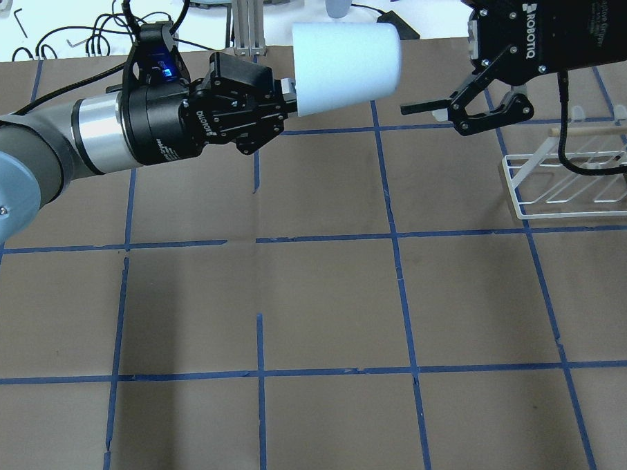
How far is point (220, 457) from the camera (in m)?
0.737
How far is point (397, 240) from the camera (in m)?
0.867
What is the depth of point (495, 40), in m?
0.387
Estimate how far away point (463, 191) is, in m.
0.902
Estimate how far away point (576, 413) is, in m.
0.737
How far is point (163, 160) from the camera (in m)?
0.472
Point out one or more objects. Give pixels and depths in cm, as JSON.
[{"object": "aluminium frame post", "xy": [248, 33], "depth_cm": 100.7}, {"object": "blue cup on desk", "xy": [334, 8], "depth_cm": 118.7}]
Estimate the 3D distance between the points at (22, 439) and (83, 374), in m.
0.130
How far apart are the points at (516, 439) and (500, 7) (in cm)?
62.8
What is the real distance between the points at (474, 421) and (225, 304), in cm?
43.2
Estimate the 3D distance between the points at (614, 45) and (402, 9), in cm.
97.6
